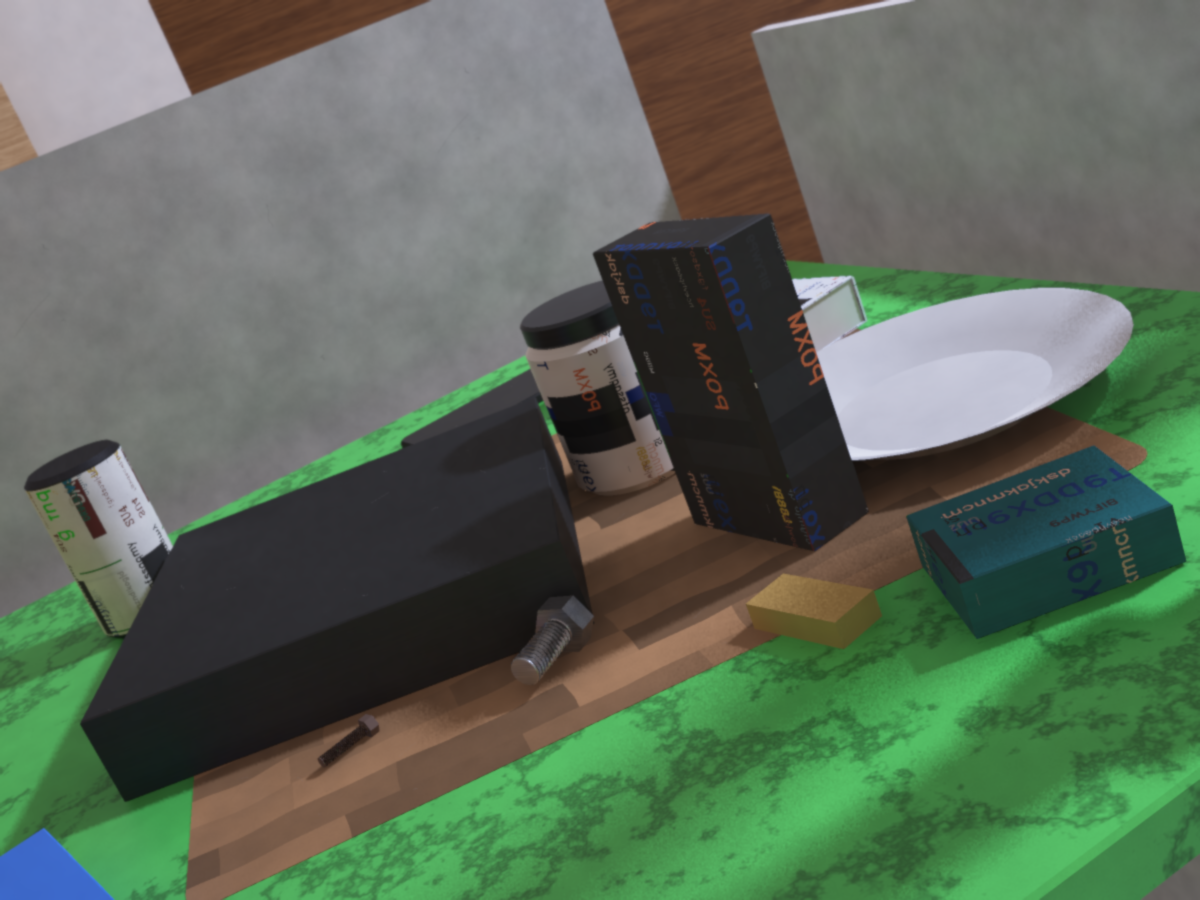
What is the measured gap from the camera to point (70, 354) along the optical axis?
45.32 inches

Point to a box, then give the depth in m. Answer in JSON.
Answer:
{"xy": [733, 378], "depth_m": 0.669}

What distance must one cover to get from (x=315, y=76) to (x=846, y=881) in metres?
0.93

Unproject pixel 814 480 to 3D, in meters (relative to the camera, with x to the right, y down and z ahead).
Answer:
(0.105, 0.015, 0.682)

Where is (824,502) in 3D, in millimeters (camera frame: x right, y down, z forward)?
(111, 26, 687)

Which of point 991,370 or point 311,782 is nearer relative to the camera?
point 311,782

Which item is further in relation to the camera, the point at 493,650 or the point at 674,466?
the point at 674,466

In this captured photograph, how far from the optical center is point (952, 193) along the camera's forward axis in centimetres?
114.4

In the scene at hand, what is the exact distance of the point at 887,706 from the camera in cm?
54.6

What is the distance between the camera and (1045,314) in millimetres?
824

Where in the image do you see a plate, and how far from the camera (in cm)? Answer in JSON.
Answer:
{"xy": [968, 368], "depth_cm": 82.1}

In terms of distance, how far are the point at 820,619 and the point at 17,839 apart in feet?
1.42

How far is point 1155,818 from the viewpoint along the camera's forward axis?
0.44 meters

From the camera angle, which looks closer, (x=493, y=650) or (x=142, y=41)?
(x=493, y=650)

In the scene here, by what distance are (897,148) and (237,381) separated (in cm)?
60.3

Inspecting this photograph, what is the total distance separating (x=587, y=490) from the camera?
0.86 meters

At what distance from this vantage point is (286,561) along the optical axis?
0.80m

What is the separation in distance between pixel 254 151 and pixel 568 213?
298mm

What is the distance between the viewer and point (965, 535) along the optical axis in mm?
589
